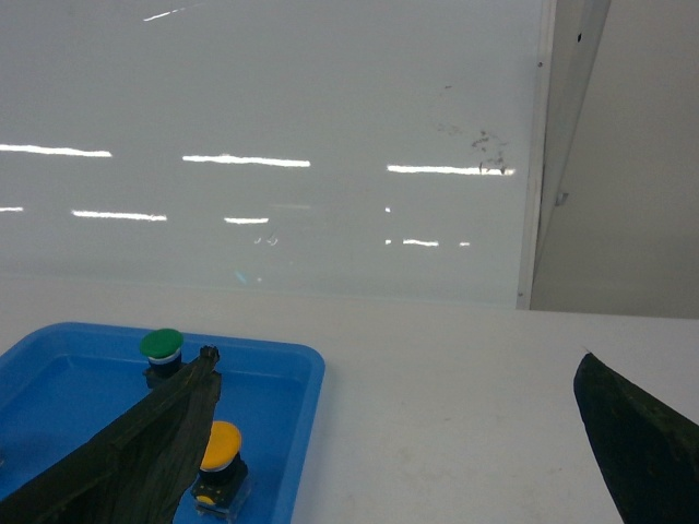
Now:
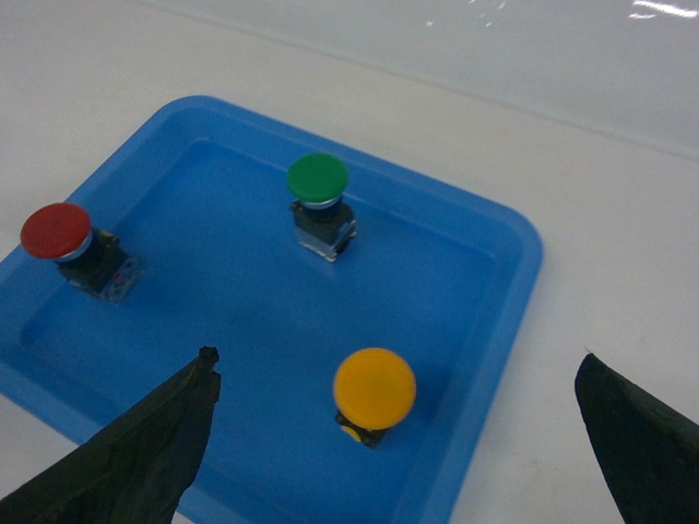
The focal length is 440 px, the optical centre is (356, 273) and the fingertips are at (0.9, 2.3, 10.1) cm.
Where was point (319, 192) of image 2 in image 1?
[163, 350]
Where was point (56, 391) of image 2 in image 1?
out of view
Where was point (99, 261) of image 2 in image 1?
out of view
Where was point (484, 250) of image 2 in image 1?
[291, 377]
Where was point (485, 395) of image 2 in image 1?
[300, 454]
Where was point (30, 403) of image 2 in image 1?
out of view
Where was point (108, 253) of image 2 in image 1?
out of view
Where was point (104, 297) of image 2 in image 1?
out of view
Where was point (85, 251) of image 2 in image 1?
out of view
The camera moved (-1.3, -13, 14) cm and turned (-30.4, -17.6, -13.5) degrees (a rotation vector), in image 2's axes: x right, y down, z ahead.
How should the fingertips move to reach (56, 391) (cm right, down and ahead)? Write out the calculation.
Match in image 1: out of view, so can't triangulate
Depth ~ 27.5 cm
Right of the camera ~ -18.9 cm
Down from the camera ~ 7.4 cm
Offset = (right, down, depth) - fingertips = (-18.9, 7.4, 27.5) - (0.9, 2.3, 10.1) = (-19.8, 5.1, 17.4) cm
Would the fingertips close on that exact spot? no
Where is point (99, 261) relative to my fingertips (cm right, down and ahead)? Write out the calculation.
Match in image 1: out of view, so can't triangulate
Depth ~ 28.1 cm
Right of the camera = (x - centre x) * depth / focal length = (99 - 356) * 28.1 / 440 = -16.4 cm
Down from the camera = (y - centre y) * depth / focal length = (261 - 273) * 28.1 / 440 = -0.8 cm
Offset = (right, down, depth) - fingertips = (-16.4, -0.8, 28.1) - (0.9, 2.3, 10.1) = (-17.3, -3.1, 18.0) cm
Would the fingertips close on that exact spot? no
